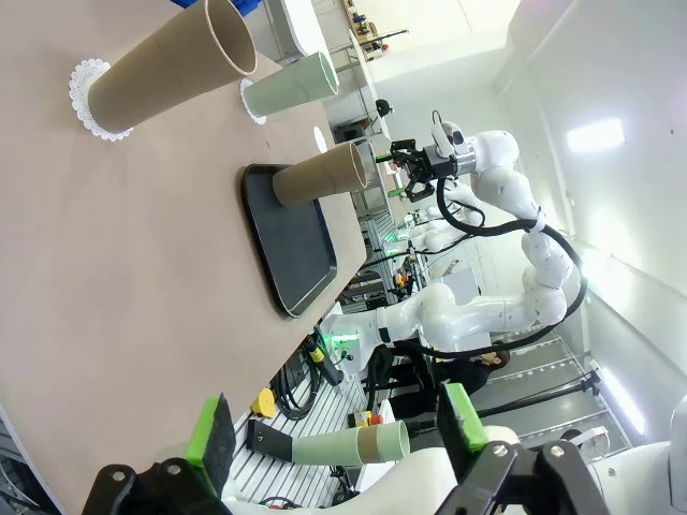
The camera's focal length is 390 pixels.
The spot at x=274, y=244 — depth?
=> ~65.9 cm
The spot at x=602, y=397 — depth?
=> ~356.8 cm
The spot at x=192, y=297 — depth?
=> ~41.1 cm
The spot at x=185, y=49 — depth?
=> ~25.8 cm
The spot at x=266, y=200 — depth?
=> ~67.2 cm
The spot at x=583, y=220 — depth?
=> ~384.7 cm
